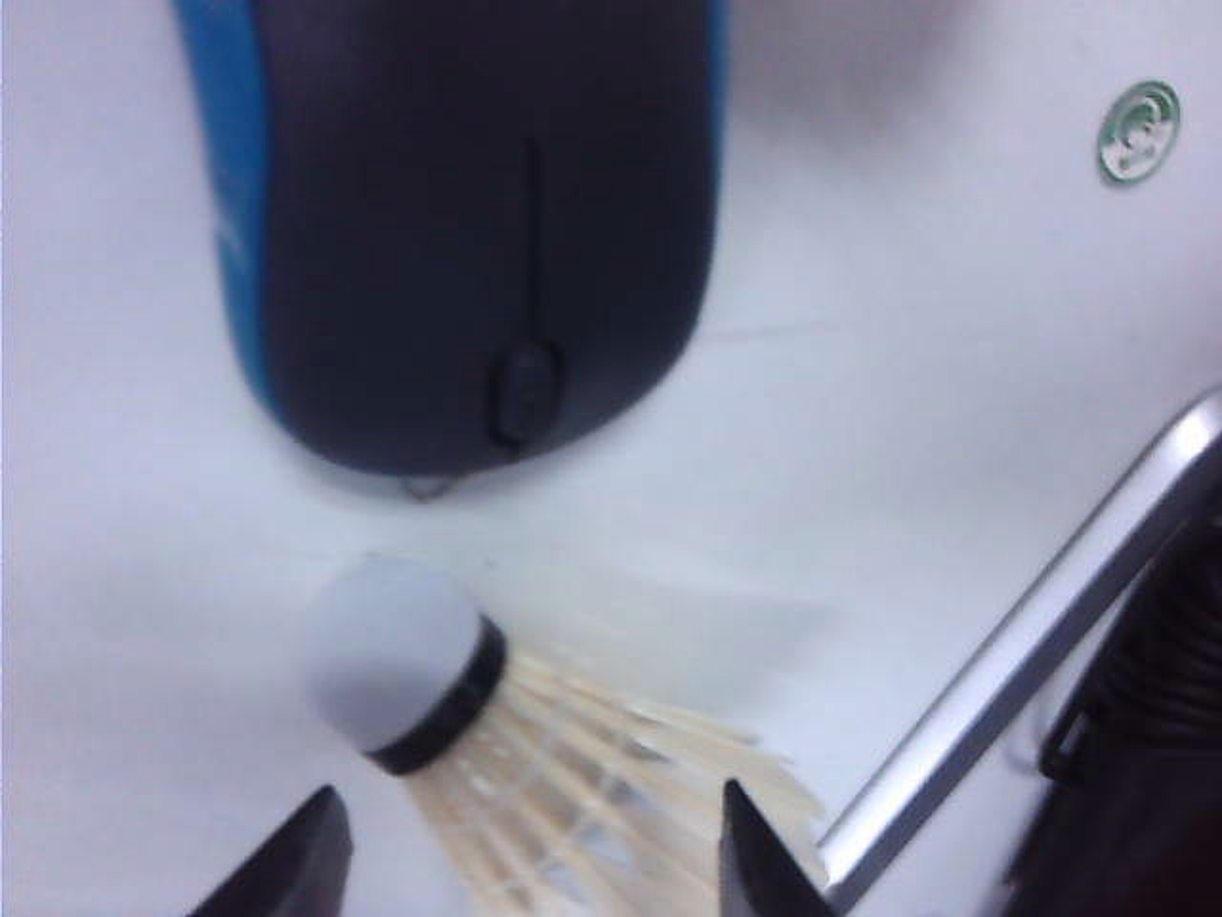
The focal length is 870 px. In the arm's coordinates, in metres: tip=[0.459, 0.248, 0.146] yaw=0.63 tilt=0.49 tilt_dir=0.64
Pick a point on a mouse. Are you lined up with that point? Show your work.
Mouse: pixel (464, 190)
Where the gripper would land: (410, 533)
Gap right in the picture: about 0.003 m
Gap up in the picture: about 0.061 m
Picture right, in the arm's axes = (cos(yaw), sin(yaw)) = (cos(0.63), sin(0.63)) = (0.808, 0.589)
Picture up, in the arm's axes = (-sin(yaw), cos(yaw)) = (-0.589, 0.808)
Move = gap right * picture right + gap up * picture up = 0.003 * (0.808, 0.589) + 0.061 * (-0.589, 0.808) = (-0.034, 0.051) m
Goal = tip + move = (0.459, 0.248) + (-0.034, 0.051) = (0.425, 0.299) m
Distance to move = sqrt((-0.034)^2 + 0.051^2) = 0.061 m
Lined up (within 0.02 m)? 0.061 >= 0.02, so no
